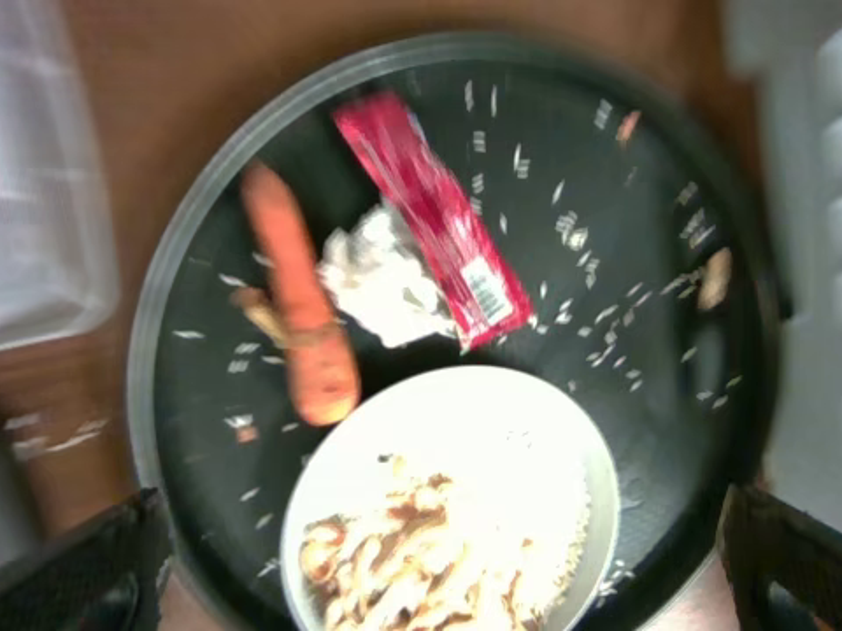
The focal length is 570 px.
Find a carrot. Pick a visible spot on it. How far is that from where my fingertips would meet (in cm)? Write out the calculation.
Where the fingertips would meet: pixel (444, 517), depth ~ 9.5 cm
Carrot: pixel (318, 349), depth ~ 26.6 cm
Forward = object depth - fingertip depth = 26.6 - 9.5 = 17.1 cm
Right of the fingertips ~ -6.0 cm
Down from the fingertips ~ -1.8 cm
Distance = sqrt(forward**2 + right**2 + down**2) = sqrt(17.1**2 + (-6.0)**2 + (-1.8)**2) = 18.2 cm
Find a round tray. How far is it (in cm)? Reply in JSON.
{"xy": [677, 393], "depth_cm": 35.3}
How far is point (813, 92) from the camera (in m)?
0.297
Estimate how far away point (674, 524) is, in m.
0.366
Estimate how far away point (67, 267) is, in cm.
25.6
